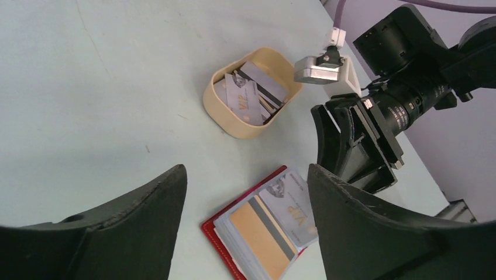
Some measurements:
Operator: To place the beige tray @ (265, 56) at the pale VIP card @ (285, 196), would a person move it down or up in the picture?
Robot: down
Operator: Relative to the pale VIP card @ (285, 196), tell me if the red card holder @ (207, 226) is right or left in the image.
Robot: left
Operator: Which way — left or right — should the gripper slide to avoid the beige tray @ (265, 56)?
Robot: left
